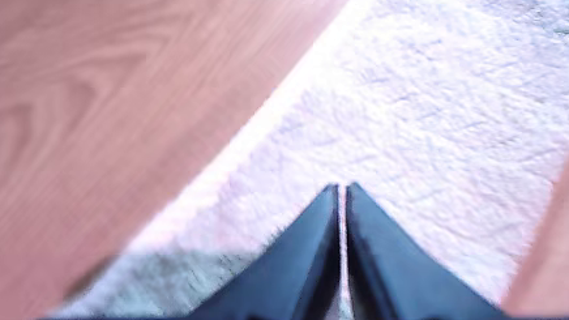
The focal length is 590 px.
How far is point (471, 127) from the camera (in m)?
0.295
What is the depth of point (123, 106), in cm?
29.1
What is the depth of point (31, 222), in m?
0.256
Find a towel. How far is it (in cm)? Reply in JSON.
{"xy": [445, 92], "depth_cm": 30.5}
